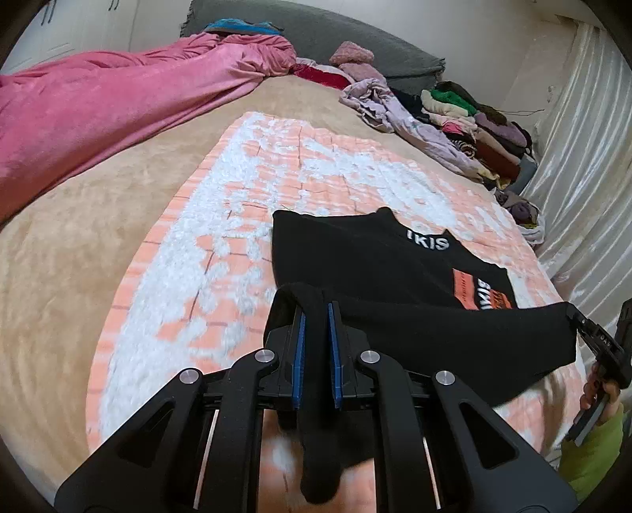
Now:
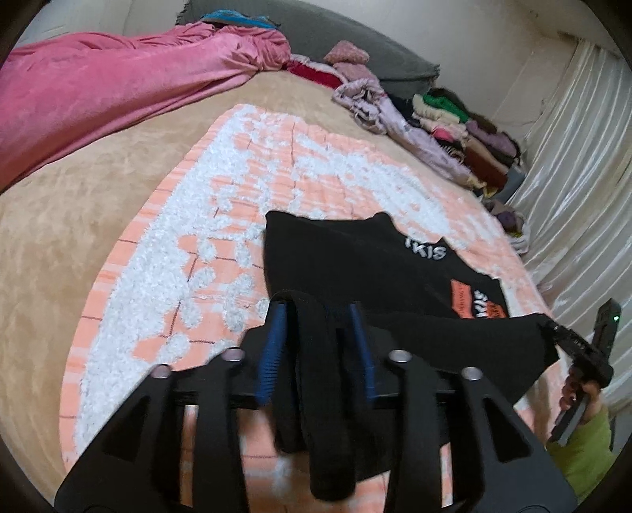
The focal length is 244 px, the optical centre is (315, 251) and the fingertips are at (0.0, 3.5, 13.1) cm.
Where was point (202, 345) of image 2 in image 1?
[217, 327]
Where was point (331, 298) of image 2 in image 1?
[334, 288]
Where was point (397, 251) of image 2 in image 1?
[399, 243]
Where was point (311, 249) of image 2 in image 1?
[313, 243]
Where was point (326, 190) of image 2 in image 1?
[331, 189]
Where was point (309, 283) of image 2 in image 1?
[311, 272]
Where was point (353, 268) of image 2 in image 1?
[352, 259]
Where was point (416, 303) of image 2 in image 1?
[417, 293]
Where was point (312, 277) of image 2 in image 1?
[313, 267]
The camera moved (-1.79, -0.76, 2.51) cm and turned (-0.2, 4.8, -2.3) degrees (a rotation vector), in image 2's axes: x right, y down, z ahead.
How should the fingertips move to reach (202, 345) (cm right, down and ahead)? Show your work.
Same point in image 1: (217, 327)
Lens distortion: too large to triangulate
Depth ≈ 14.3 cm
Right of the camera ≈ -7.6 cm
Down from the camera ≈ 6.4 cm
From the fingertips = (right, down, depth) − fingertips = (-7.6, 6.4, 14.3) − (0.0, 3.5, 13.1) = (-7.6, 2.9, 1.2) cm
Is that point where the fingertips would close? no
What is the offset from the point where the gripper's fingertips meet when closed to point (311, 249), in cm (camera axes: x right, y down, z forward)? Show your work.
Same point in image 1: (313, 243)
Lens distortion: small
With the camera's turn undone = (313, 243) rotated by (0.2, -4.8, 2.3) degrees = (293, 242)
Shift in x = 293 − 311 = -18 px
Pixels from centre = 293 − 315 = -22 px
Depth = (focal length × move right − pixels from centre × move ahead) ÷ shift = (244 × (-1.79) − (-22) × 2.51) ÷ (-18) = (-436.76 − (-55.22)) ÷ (-18) = -381.54 ÷ (-18) = 21.2 cm
Right of the camera = (x − centre x) × depth ÷ focal length = (311 − 315) × 21.2 ÷ 244 = -0.3 cm
Down from the camera = (y − centre y) × depth ÷ focal length = (249 − 251) × 21.2 ÷ 244 = -0.2 cm
From the fingertips = (right, down, depth) − fingertips = (-0.3, -0.2, 21.2) − (0.0, 3.5, 13.1) = (-0.3, -3.7, 8.1) cm
Is that point where the fingertips would close? no
